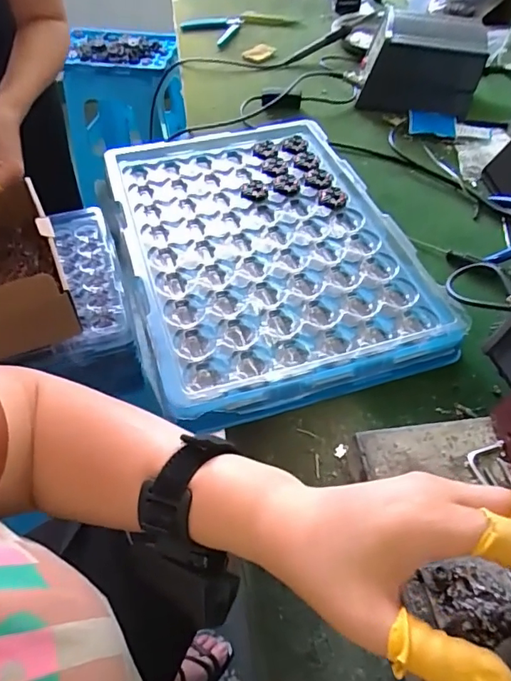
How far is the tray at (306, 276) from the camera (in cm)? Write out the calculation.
Edges: (147, 382), (460, 306)
True size ≈ 33.5 cm
Size in pixels = sqrt((460 - 147)^2 + (382 - 306)^2) = 322 px
Focal length ≈ 490 px
Distance = focal length * true size / size in pixels = 490 * 33.5 / 322 = 51.0 cm
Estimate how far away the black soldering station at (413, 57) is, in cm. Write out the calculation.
Edges: (365, 57), (482, 72)
True size ≈ 18.1 cm
Size in pixels = sqrt((482 - 365)^2 + (72 - 57)^2) = 118 px
Distance = focal length * true size / size in pixels = 490 * 18.1 / 118 = 75.2 cm
